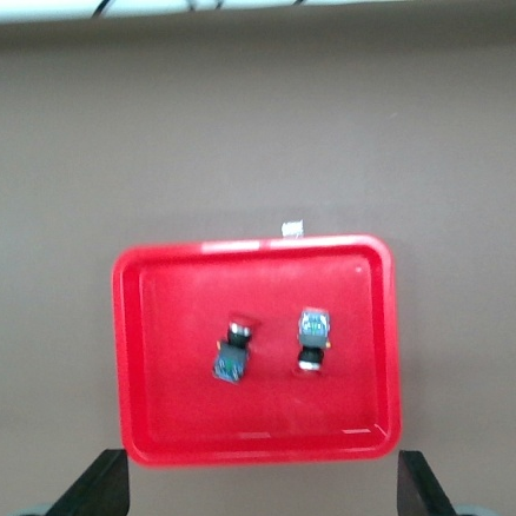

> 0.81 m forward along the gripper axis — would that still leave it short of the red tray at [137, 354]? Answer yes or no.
no
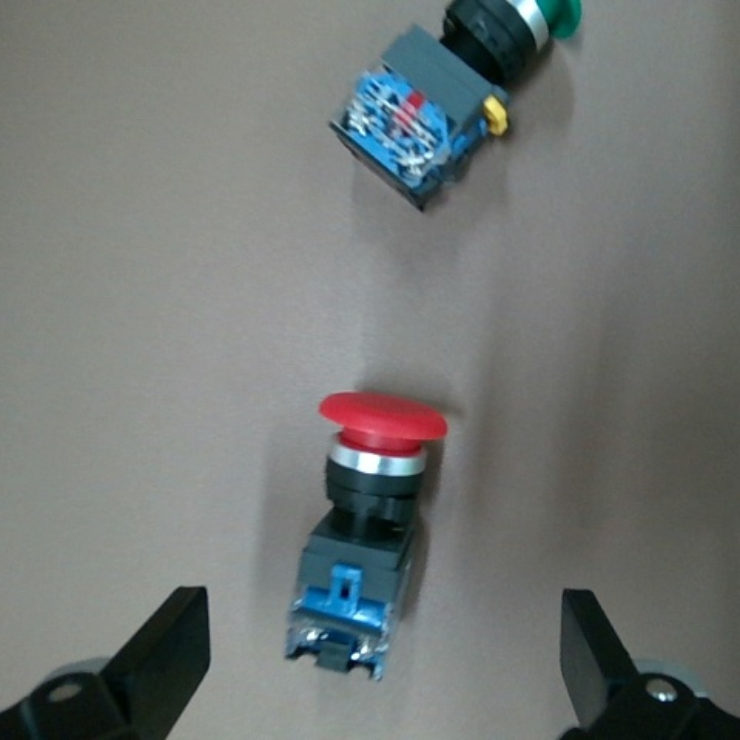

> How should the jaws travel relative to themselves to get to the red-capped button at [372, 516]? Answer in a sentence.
The move that takes the tool tip to the red-capped button at [372, 516], in its own frame, is 0.004 m to the left, 0.022 m up and 0.006 m forward.
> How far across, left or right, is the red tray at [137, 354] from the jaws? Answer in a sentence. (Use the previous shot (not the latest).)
The lateral offset of the red tray at [137, 354] from the gripper fingertips is 0.181 m to the left.
